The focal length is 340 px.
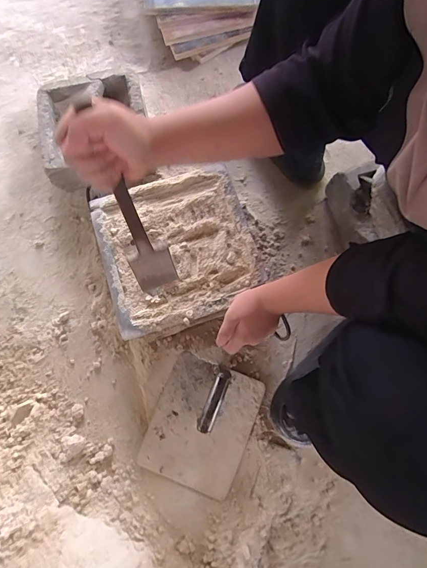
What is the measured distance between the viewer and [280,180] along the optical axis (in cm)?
69.6

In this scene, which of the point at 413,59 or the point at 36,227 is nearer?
the point at 413,59

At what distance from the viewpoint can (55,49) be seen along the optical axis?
71.7cm

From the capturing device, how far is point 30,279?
0.643 metres

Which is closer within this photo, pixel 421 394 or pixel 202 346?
pixel 421 394

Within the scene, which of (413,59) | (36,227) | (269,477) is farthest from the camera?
(36,227)

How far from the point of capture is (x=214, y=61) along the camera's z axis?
2.341ft

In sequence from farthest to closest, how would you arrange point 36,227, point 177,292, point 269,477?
point 36,227 → point 269,477 → point 177,292

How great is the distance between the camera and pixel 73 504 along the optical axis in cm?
57.1

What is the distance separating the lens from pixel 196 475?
2.005 ft

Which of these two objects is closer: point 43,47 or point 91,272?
point 91,272

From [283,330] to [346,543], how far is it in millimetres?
360

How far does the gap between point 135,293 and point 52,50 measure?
0.632 metres

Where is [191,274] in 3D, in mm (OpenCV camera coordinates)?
(-36, -17, 533)

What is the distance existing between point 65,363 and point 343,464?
500 millimetres

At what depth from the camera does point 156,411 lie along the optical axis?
0.611 meters

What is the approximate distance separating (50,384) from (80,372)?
0.187 ft

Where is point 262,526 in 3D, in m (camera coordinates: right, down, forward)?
(0.075, 0.379, 0.576)

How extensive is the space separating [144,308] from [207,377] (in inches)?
7.38

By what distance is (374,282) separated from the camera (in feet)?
1.001

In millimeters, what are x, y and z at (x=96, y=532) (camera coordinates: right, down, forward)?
(-184, 385, 555)

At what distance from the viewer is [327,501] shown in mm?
606

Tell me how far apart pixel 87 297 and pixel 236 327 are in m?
0.303
